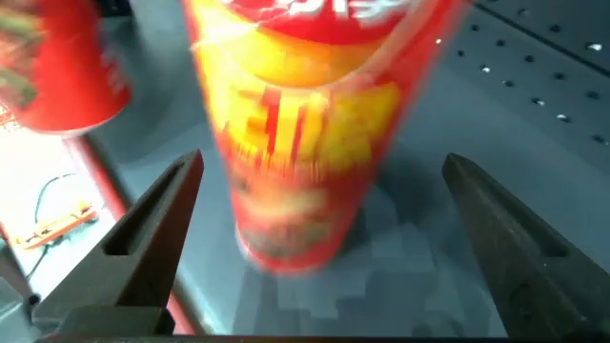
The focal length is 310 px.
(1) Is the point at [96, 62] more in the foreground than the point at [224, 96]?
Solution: No.
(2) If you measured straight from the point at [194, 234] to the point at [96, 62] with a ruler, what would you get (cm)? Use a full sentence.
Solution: Going straight from the point at [194, 234] to the point at [96, 62] covers 11.5 centimetres.
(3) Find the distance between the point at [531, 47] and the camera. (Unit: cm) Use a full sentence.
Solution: From where the picture was taken, the point at [531, 47] is about 24.6 centimetres away.
